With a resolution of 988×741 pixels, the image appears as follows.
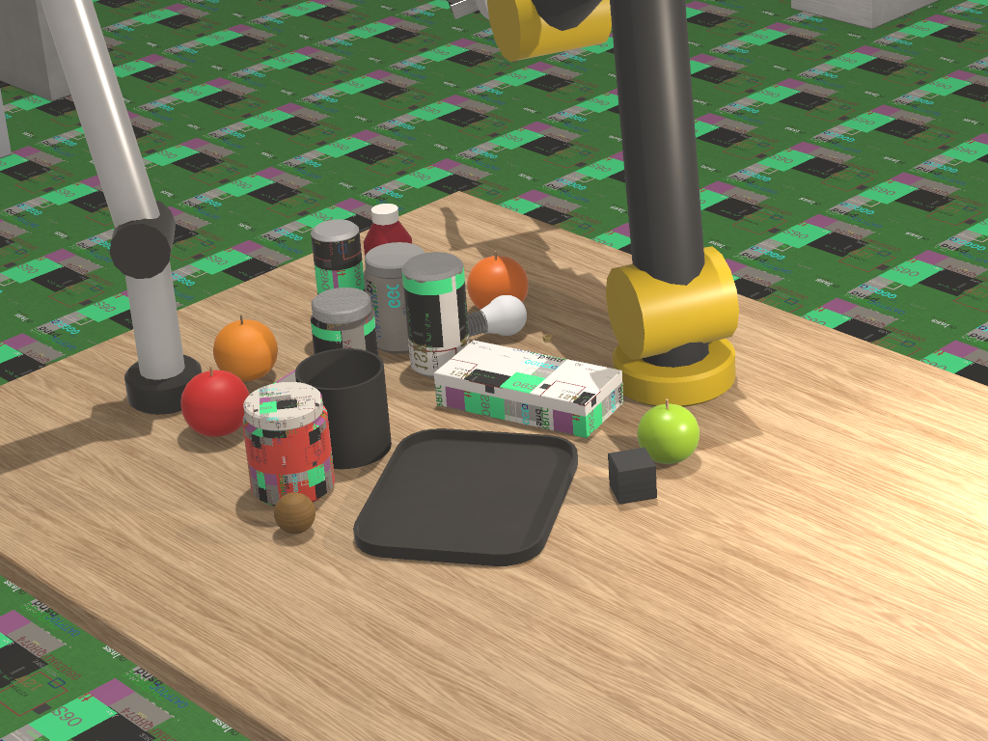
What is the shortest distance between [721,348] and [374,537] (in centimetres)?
45.9

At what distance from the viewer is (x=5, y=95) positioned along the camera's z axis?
544.6 centimetres

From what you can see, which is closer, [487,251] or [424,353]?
[424,353]

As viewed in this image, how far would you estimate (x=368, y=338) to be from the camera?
2.50m

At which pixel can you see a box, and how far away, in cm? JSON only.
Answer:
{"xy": [529, 388], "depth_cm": 241.4}

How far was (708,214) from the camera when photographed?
458.8 centimetres

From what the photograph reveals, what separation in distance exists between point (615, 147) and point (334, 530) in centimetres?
276.0

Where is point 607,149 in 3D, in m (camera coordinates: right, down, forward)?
(0.237, -0.462, 4.918)

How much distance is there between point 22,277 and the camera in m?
4.54

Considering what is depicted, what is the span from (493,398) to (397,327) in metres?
0.19

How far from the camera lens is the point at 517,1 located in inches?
98.48

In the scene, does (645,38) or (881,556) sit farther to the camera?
(645,38)

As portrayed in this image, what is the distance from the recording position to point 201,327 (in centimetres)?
268.0

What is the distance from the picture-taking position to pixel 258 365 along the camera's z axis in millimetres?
2523

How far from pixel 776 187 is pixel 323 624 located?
8.936 ft

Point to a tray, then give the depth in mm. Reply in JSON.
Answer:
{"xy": [467, 497], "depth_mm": 2299}

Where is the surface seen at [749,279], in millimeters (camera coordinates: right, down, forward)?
(468, -167, 4319)

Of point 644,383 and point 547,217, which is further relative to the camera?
point 547,217

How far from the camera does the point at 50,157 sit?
16.666 ft
